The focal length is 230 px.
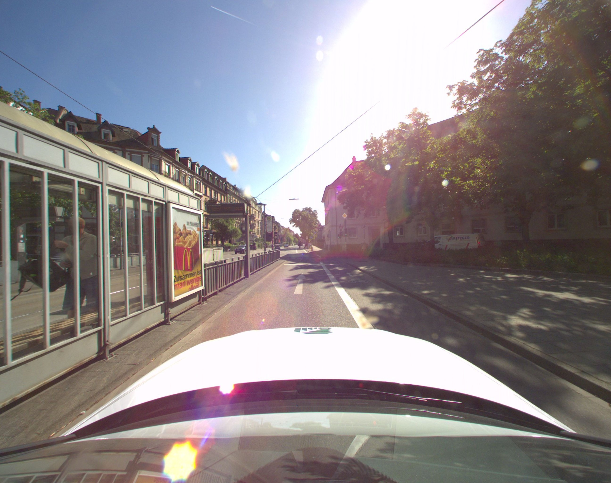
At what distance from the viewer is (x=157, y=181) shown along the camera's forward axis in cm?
407

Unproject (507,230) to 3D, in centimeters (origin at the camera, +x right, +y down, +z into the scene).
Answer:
(2123, -103, 2450)

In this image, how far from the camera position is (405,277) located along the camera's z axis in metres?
9.03

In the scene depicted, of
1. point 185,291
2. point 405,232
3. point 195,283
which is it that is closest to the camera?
point 185,291

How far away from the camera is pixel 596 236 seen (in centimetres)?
1945

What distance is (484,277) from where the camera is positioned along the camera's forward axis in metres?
7.72

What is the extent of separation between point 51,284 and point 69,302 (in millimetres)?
1509

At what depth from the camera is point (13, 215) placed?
2.06 metres

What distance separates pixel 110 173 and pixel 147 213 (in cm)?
87

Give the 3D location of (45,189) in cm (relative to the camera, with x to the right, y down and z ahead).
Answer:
(-273, -52, 237)

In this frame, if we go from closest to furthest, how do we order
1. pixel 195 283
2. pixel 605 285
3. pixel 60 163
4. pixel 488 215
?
pixel 60 163, pixel 195 283, pixel 605 285, pixel 488 215

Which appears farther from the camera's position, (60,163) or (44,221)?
(60,163)

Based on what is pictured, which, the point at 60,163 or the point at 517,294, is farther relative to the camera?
the point at 517,294

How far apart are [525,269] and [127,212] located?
1143cm

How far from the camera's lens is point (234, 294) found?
262 inches

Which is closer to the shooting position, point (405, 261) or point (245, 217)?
point (245, 217)

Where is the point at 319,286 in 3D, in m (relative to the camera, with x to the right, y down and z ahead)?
(0.36, 1.64, 8.26)

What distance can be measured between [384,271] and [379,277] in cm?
169

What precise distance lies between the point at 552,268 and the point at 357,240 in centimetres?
2758

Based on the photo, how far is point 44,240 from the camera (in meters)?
2.30

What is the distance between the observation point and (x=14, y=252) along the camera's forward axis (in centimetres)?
208

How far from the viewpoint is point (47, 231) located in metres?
2.35

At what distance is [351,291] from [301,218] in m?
59.2
